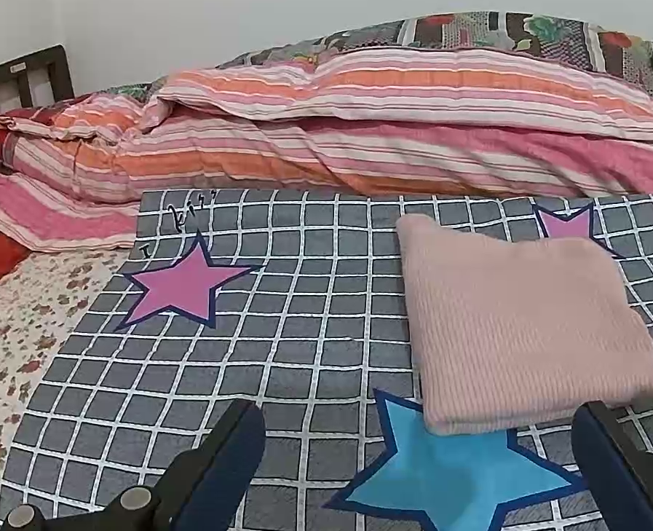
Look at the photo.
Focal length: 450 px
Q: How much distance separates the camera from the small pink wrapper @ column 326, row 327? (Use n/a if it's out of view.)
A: n/a
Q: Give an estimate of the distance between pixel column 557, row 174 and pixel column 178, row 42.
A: About 83.7 cm apart.
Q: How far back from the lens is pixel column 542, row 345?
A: Depth: 31.0 cm.
